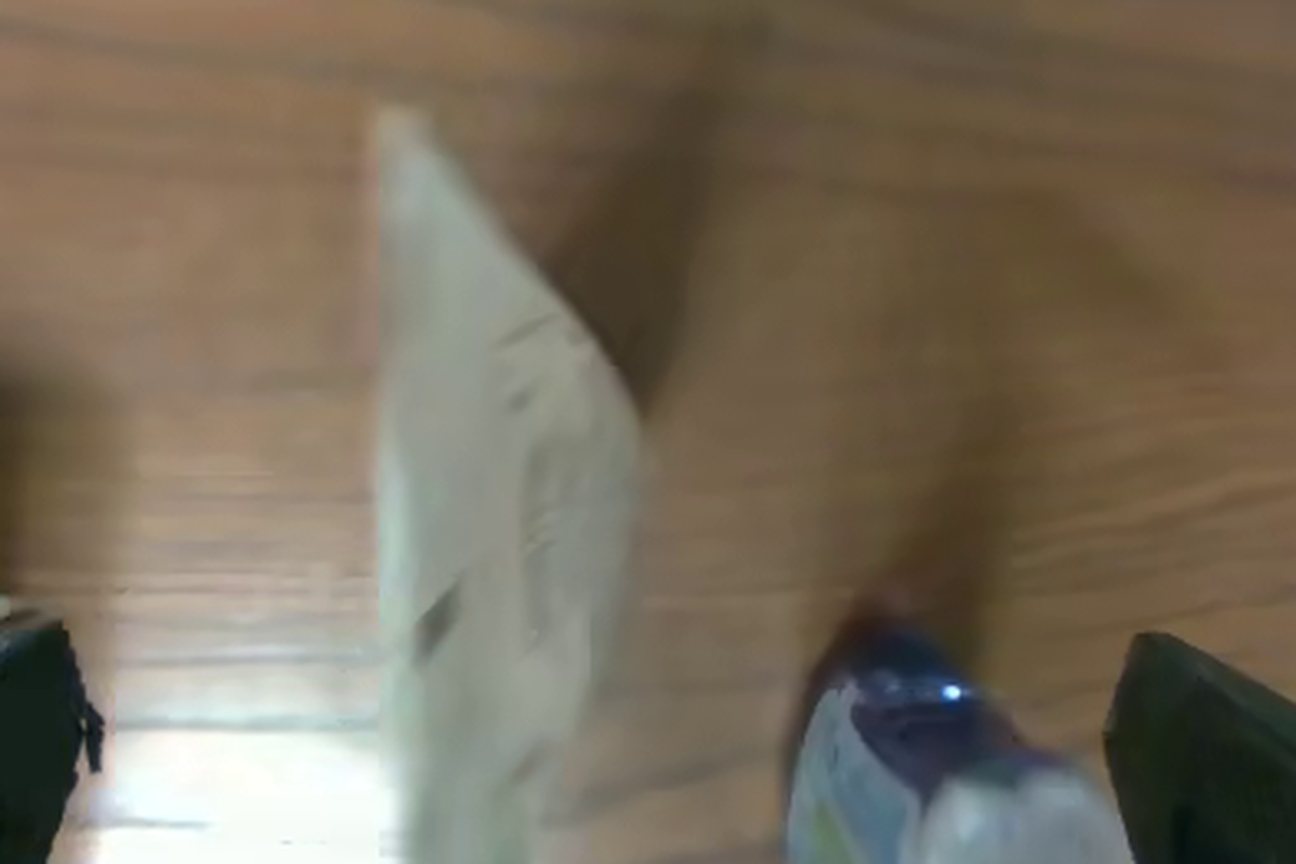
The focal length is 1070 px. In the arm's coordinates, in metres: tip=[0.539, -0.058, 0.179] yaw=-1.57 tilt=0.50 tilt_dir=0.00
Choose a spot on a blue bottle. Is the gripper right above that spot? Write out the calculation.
Blue bottle: at (921, 773)
Spot straight below the gripper: (582, 502)
Gap right in the picture ≈ 0.064 m
Gap up in the picture ≈ -0.042 m
Picture right, in the arm's axes = (cos(yaw), sin(yaw)) = (cos(-1.57), sin(-1.57)) = (0.001, -1.000)
Picture up, in the arm's axes = (-sin(yaw), cos(yaw)) = (1.000, 0.001)
Move = gap right * picture right + gap up * picture up = 0.064 * (0.001, -1.000) + (-0.042) * (1.000, 0.001) = (-0.042, -0.064) m
New position = tip + move = (0.539, -0.058) + (-0.042, -0.064) = (0.497, -0.122) m
Length of the move = sqrt((-0.042)^2 + (-0.064)^2) = 0.077 m
Lined up (within 0.02 m)? 0.077 >= 0.02, so no
